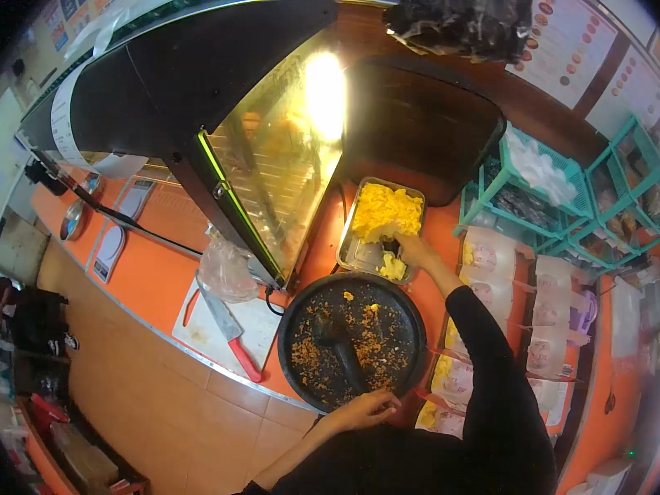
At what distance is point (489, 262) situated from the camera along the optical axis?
0.640 meters

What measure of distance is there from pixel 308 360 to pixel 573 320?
2.810ft

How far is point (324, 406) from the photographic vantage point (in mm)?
488

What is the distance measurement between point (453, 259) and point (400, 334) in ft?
0.942

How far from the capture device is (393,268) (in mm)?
663

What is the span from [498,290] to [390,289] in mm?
326

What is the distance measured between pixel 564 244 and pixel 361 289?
25.91 inches

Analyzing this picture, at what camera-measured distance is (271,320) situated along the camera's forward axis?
2.042ft

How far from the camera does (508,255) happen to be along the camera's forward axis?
0.629 meters

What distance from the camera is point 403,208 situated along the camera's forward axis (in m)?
0.698

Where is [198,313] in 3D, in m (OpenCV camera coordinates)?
(-0.374, 0.183, 0.632)

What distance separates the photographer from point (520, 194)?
1.665 ft

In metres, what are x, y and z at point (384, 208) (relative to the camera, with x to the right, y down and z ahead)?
(0.153, -0.111, 0.698)

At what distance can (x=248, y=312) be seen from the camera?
0.631 meters

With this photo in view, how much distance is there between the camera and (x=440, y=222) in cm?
77.5

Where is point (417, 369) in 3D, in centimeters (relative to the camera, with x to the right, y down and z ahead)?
(20.7, 29.3, 53.2)
